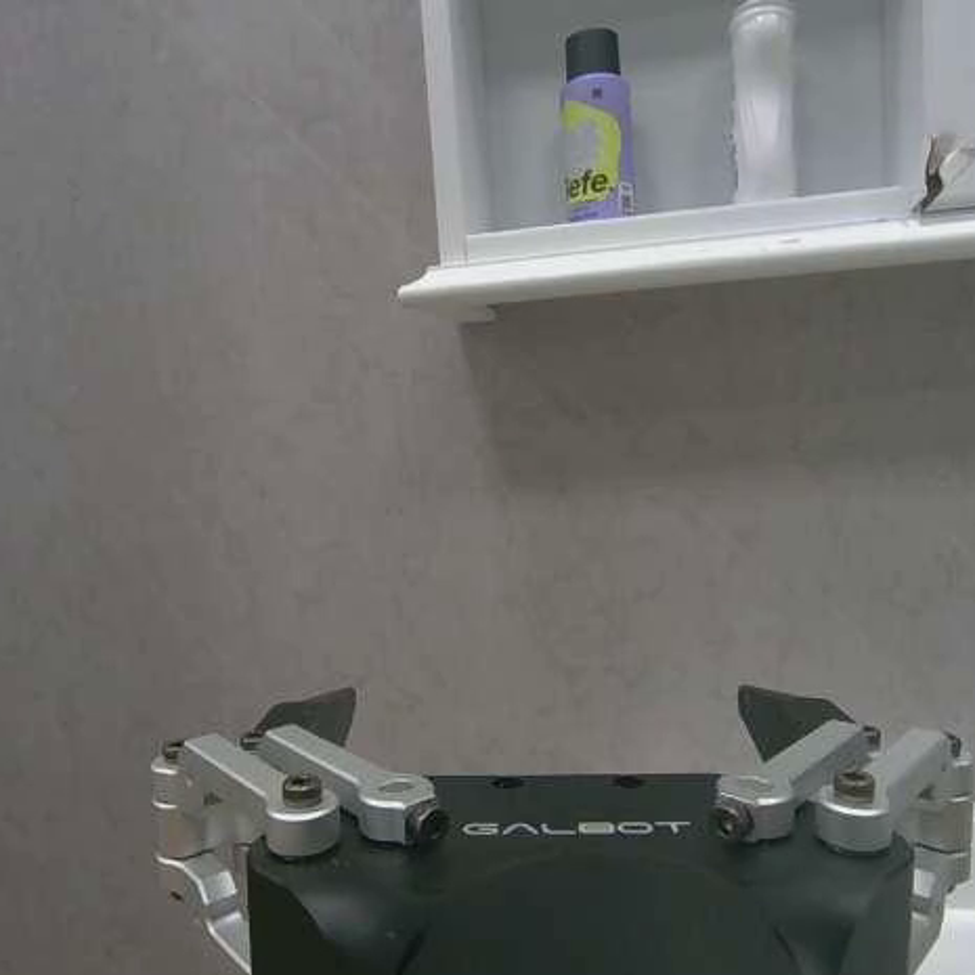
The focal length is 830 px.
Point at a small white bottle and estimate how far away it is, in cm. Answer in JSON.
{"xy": [757, 156], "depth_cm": 48.2}
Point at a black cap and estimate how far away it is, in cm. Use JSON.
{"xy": [594, 47], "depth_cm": 49.6}
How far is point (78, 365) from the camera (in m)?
0.672
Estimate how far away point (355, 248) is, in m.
0.610
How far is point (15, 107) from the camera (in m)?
0.654
